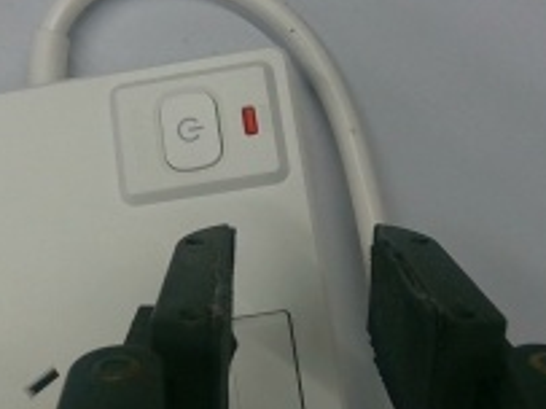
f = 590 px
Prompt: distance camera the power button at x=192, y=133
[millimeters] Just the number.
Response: 132

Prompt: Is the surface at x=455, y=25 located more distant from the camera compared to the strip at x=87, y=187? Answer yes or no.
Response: Yes.

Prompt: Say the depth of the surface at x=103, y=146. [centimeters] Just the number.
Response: 13.5

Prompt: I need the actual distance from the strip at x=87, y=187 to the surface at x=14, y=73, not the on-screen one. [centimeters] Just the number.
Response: 5.6

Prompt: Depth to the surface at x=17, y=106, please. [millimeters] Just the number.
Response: 139

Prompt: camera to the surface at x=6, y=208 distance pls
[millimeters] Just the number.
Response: 134

